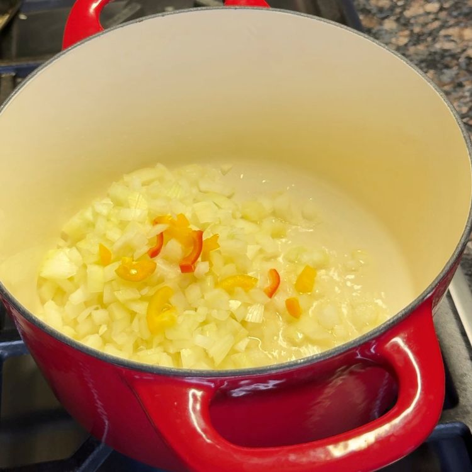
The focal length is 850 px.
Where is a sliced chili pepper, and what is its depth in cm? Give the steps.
Location: (160, 311)
Opposite edges: (157, 333), (165, 286)
Apparent span = sqrt((165 - 157)^2 + (333 - 286)^2) = 48 px
Real span ≈ 2.4 cm
Depth = focal length * real span / apparent span = 850 * 2.4 / 48 = 42.5 cm
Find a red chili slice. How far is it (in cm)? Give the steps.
Location: (193, 253)
Opposite edges: (185, 273), (201, 231)
Apparent span = sqrt((201 - 185)^2 + (273 - 231)^2) = 45 px
Real span ≈ 2.4 cm
Depth = focal length * real span / apparent span = 850 * 2.4 / 45 = 45.3 cm
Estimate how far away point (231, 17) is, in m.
0.474
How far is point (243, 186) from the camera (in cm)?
53.7
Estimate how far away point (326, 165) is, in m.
0.532
